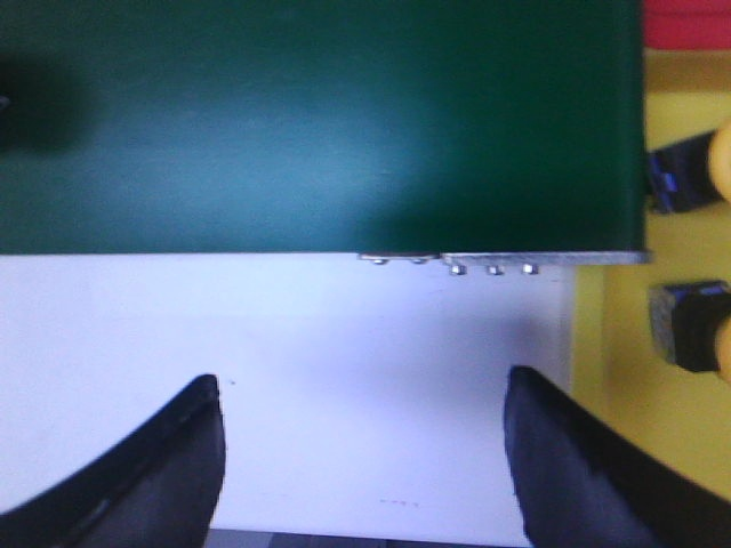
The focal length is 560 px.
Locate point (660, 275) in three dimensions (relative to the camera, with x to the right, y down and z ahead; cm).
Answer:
(14.1, 0.7, 27.3)

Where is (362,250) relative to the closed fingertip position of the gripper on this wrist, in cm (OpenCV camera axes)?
(-0.3, -3.6, 9.6)

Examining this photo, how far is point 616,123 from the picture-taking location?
20.2 centimetres

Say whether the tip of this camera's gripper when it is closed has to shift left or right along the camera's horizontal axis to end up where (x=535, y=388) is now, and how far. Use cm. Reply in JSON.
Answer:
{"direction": "right", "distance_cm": 3.0}

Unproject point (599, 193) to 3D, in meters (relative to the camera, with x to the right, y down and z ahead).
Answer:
(0.083, -0.025, 0.204)

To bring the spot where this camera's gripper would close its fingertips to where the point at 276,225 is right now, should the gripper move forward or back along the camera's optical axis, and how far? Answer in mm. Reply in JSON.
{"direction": "forward", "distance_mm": 98}

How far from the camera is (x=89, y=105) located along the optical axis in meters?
0.218

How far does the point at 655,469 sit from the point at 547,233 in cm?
13.8

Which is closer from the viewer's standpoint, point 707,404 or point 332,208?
point 332,208

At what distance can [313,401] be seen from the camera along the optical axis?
292 millimetres

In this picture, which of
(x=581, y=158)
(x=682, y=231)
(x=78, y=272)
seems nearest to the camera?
(x=581, y=158)

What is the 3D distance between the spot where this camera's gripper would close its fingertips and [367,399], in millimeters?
176

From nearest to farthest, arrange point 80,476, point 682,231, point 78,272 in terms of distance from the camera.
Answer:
point 80,476
point 682,231
point 78,272

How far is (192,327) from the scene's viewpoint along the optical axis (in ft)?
0.963

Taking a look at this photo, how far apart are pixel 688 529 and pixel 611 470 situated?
0.047ft

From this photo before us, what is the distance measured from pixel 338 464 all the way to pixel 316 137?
0.566ft

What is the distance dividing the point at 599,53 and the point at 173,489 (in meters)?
0.193

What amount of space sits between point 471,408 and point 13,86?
24.7 cm

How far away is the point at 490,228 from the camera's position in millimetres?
208

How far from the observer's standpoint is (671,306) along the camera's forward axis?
0.251 meters

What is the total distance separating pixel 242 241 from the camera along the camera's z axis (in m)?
0.217

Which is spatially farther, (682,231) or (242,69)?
(682,231)

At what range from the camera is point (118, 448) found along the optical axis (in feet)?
0.279

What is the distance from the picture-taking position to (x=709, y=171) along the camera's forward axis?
8.06 inches

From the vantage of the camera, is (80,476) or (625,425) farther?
(625,425)

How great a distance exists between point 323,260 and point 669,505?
0.227 m

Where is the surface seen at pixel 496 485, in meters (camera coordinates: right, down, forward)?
(0.065, 0.114, 0.286)
